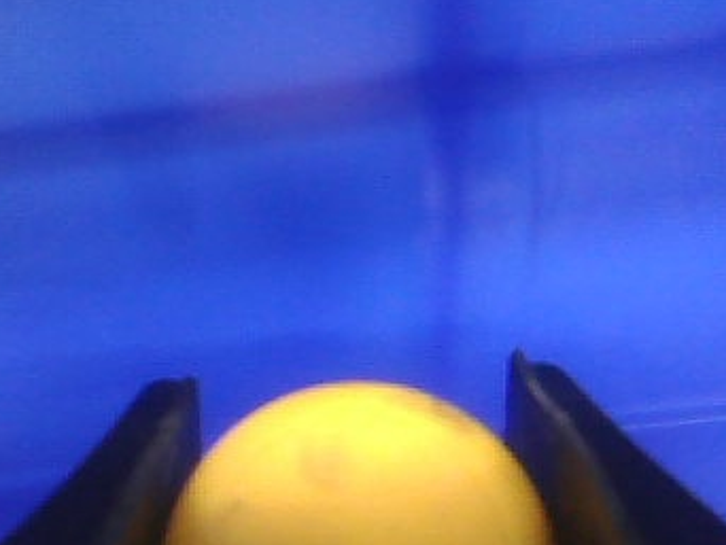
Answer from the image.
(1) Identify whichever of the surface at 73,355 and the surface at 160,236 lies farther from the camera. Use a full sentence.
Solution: Of the surface at 73,355 and the surface at 160,236, the one farther from the camera is the surface at 73,355.
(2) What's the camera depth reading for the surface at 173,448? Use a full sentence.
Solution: The surface at 173,448 is at a depth of 100 mm.
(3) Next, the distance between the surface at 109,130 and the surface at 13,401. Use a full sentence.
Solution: The 3D distance between the surface at 109,130 and the surface at 13,401 comes to 74 mm.
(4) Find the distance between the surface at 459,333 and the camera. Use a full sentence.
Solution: From the viewpoint of this photo, the surface at 459,333 is 151 mm away.
